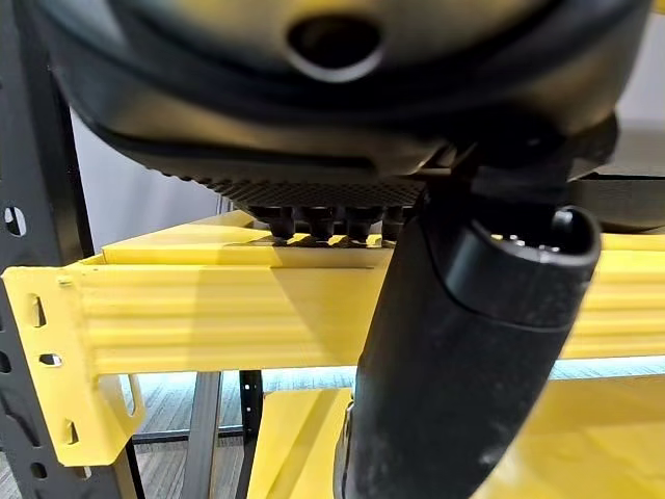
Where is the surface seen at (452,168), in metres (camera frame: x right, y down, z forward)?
(0.022, -0.019, 0.064)

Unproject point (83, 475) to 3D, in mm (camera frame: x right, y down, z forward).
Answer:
(-141, 113, 168)

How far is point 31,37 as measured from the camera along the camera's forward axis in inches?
4.47

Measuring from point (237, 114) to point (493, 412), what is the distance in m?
0.073

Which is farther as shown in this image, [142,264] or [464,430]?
[142,264]

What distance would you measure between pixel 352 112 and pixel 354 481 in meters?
0.089

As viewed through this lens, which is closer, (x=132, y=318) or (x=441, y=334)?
(x=441, y=334)

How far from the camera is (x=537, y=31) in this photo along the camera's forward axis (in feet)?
0.141

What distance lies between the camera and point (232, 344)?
0.474ft

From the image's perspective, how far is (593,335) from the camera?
6.62 inches

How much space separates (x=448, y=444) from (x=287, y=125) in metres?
0.071

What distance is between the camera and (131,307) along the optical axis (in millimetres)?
138

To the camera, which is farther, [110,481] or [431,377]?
[110,481]

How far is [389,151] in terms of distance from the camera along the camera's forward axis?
0.056 metres

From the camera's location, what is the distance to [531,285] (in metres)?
0.055

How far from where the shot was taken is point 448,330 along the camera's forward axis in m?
0.061

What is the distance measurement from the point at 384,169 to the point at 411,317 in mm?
31

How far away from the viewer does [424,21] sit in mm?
41

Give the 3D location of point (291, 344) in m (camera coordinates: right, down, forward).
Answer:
(-0.025, 0.037, 0.146)

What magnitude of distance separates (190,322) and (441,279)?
0.121 meters

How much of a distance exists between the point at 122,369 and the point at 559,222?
0.178 meters
